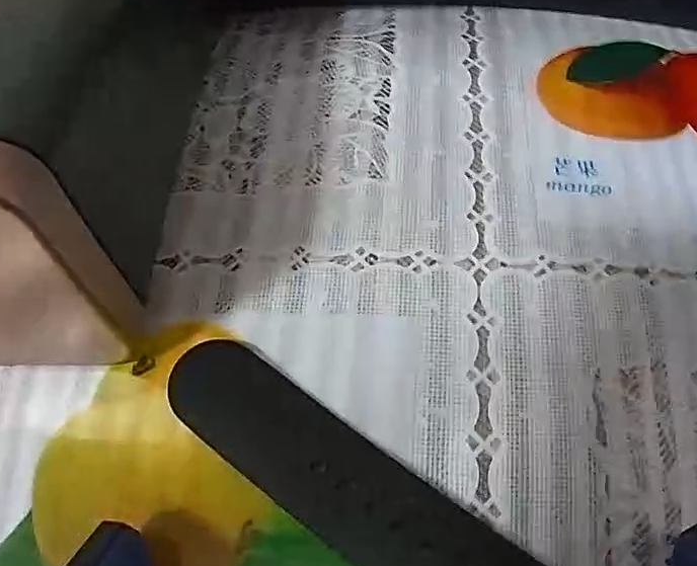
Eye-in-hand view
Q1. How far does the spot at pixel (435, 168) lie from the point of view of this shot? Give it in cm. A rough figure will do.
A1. Around 15 cm.

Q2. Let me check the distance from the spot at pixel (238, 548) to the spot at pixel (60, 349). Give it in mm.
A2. Around 57 mm.

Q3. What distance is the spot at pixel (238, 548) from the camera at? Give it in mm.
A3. Around 109 mm.

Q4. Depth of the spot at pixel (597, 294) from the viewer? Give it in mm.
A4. Around 129 mm.

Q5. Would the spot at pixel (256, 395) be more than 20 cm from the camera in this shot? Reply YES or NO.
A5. NO.

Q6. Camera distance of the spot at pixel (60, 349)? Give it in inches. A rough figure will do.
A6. Around 5 in.

